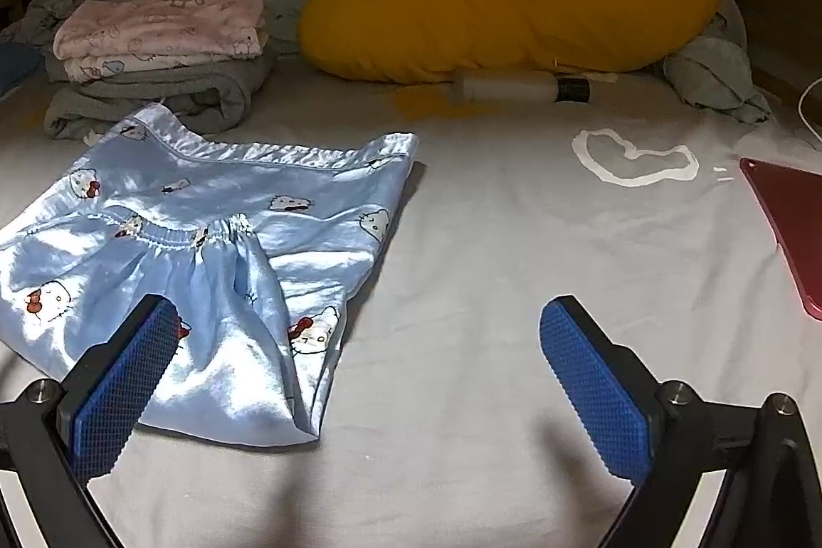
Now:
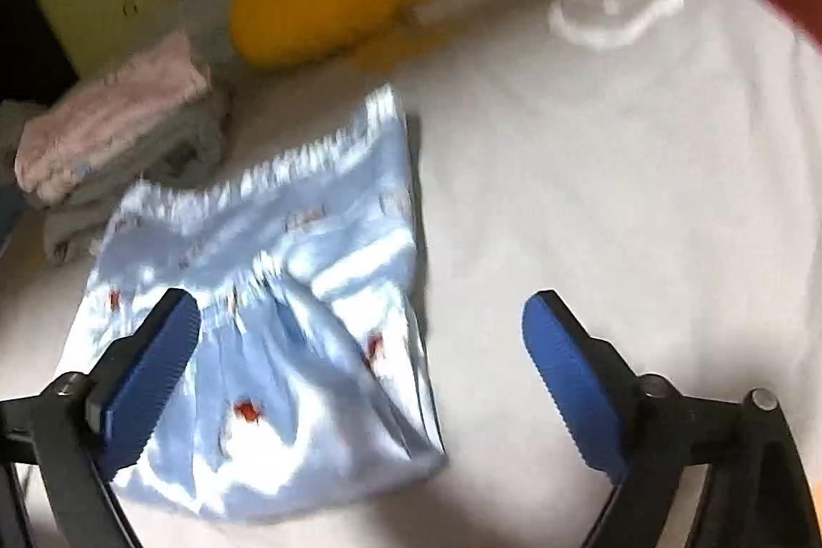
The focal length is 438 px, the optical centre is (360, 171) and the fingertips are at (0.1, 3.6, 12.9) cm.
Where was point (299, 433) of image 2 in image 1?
[211, 364]
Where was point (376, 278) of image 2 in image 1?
[328, 276]
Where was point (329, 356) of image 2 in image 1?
[263, 317]
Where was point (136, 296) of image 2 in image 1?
[113, 195]
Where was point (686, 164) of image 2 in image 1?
[627, 309]
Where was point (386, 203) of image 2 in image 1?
[364, 222]
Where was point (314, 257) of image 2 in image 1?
[284, 233]
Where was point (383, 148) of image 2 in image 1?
[383, 178]
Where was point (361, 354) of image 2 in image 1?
[289, 328]
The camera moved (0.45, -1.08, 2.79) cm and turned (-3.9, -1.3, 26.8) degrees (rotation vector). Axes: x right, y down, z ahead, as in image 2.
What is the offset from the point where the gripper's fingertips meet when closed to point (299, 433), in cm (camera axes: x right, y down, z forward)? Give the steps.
Match in image 1: (211, 364)
Lens distortion: too large to triangulate
Estimated depth ≈ 14.5 cm
Right of the camera ≈ -2.3 cm
Down from the camera ≈ 10.1 cm
From the fingertips = (right, down, depth) - fingertips = (-2.3, 10.1, 14.5) - (0.1, 3.6, 12.9) = (-2.4, 6.5, 1.6) cm
Would the fingertips close on that exact spot? no
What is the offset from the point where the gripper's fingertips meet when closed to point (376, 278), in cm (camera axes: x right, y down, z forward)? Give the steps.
Match in image 1: (328, 276)
Lens distortion: small
Corrected for the turn = (328, 276) rotated by (3.9, 1.3, -26.8) degrees = (381, 247)
Disparity in y = 247 - 278 = -31 px
Pixels from centre = 247 - 171 = 76 px
Depth = (focal length × move down - pixels from centre × move ahead) / disparity = (438 × (-1.08) - 76 × 2.79) / (-31) = (-473.04 - 212.04) / (-31) = -685.08 / (-31) = 22.1 cm
Right of the camera = (x - centre x) × depth / focal length = (376 - 360) × 22.1 / 438 = 0.8 cm
Down from the camera = (y - centre y) × depth / focal length = (278 - 171) × 22.1 / 438 = 5.4 cm
From the fingertips = (right, down, depth) - fingertips = (0.8, 5.4, 22.1) - (0.1, 3.6, 12.9) = (0.7, 1.8, 9.2) cm
Would the fingertips close on that exact spot? no
